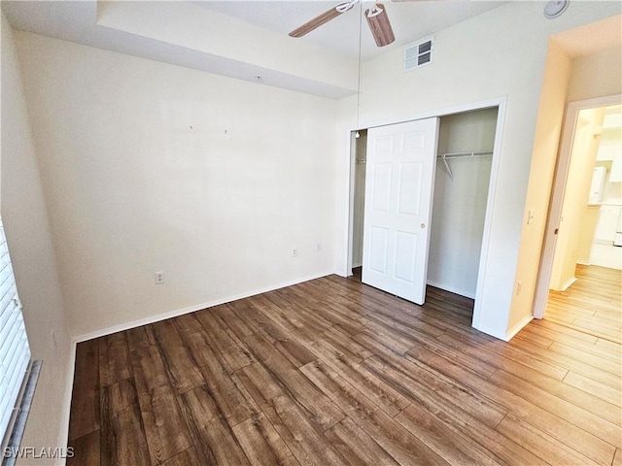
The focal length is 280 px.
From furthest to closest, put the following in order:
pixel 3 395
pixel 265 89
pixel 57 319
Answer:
pixel 265 89 → pixel 57 319 → pixel 3 395

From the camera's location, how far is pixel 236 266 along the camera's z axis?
336 cm

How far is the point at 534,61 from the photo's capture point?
217 cm

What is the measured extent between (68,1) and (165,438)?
2706mm

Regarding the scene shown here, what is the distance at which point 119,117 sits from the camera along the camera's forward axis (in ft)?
8.05

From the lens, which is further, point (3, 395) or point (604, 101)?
point (604, 101)

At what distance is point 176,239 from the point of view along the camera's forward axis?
2889mm

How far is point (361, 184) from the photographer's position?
446 cm

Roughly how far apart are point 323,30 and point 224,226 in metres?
2.24

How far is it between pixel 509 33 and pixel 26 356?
374cm

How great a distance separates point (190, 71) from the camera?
2738 mm

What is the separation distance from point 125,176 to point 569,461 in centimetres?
367

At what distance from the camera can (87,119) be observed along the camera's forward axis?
2.33 m

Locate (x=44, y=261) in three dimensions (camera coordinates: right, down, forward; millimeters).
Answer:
(-1749, 188, 1833)

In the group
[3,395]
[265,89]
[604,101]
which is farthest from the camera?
[265,89]

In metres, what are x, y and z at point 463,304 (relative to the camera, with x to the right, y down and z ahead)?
(1.78, 0.84, 3.27)

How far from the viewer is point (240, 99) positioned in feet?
10.1

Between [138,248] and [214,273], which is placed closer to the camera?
[138,248]

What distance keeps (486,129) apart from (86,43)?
3819 mm

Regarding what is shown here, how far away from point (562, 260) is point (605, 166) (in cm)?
407

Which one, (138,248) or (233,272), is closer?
(138,248)

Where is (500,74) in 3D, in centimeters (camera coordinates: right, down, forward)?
(160, -134, 236)

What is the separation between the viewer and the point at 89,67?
2291mm
